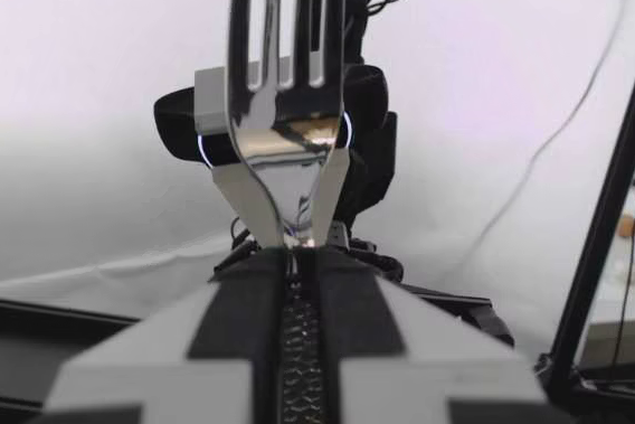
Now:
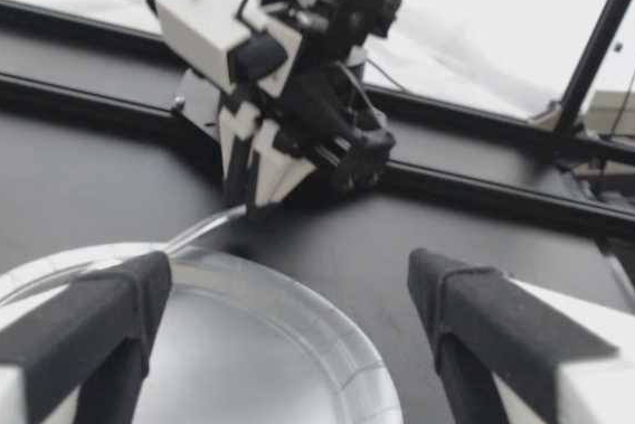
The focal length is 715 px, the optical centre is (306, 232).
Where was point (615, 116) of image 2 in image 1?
[614, 347]
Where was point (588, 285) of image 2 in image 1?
out of view
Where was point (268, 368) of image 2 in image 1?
out of view
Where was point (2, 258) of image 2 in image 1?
out of view
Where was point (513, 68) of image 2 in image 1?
[500, 312]
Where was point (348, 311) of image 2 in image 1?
out of view
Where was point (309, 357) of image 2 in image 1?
out of view
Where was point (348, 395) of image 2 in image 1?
out of view
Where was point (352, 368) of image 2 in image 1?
out of view
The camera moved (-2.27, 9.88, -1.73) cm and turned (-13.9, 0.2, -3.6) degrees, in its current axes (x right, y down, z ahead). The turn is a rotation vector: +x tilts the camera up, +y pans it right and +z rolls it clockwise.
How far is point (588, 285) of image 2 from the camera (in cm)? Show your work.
Match in image 1: out of view, so can't triangulate
Depth ≈ 54.8 cm
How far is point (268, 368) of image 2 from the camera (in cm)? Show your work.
Match in image 1: out of view, so can't triangulate
Depth ≈ 39.9 cm
